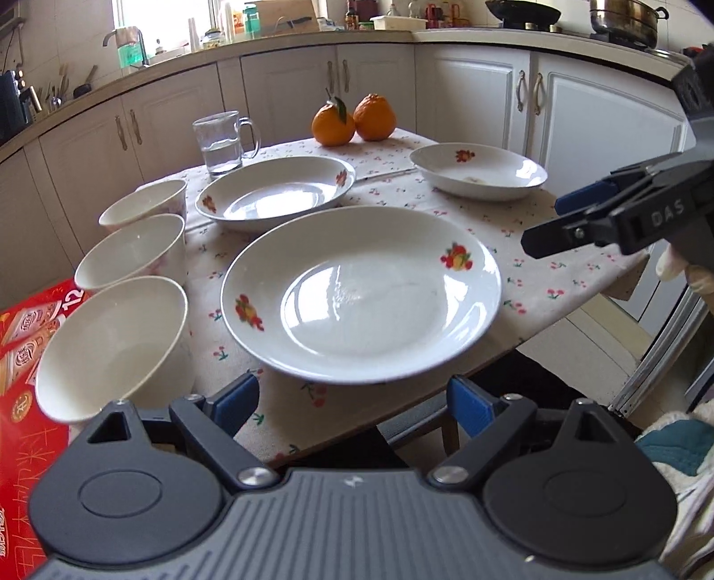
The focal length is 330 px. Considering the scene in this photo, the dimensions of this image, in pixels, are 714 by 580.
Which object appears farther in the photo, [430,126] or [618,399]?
[430,126]

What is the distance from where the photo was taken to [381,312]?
21.9 cm

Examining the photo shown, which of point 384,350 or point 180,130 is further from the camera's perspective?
point 180,130

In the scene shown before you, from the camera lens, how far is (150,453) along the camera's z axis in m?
0.060

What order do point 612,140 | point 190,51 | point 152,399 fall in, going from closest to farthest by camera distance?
point 152,399
point 612,140
point 190,51

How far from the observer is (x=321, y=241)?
0.269 metres

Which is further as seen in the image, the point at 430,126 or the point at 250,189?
the point at 430,126

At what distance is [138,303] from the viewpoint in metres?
0.184

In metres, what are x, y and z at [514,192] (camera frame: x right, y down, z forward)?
(0.175, -0.117, 0.320)

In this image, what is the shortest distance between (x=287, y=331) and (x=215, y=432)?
133mm

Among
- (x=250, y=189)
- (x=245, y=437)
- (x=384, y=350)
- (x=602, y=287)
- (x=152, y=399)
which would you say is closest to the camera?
(x=152, y=399)

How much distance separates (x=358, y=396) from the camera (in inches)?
6.85

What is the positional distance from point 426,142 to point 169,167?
984mm

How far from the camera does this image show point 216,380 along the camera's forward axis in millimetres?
187

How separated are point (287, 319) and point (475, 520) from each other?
0.184 m

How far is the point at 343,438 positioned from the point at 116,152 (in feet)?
4.233

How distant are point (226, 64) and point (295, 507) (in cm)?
131.1

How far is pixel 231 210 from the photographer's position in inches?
14.27

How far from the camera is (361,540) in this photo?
0.044 m

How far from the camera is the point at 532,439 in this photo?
0.081 m

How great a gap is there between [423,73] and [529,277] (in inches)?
53.36

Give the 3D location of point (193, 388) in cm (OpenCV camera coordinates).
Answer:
(-9.9, 5.4, 18.2)

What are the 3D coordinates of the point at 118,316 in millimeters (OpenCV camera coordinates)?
(-156, 11, 180)
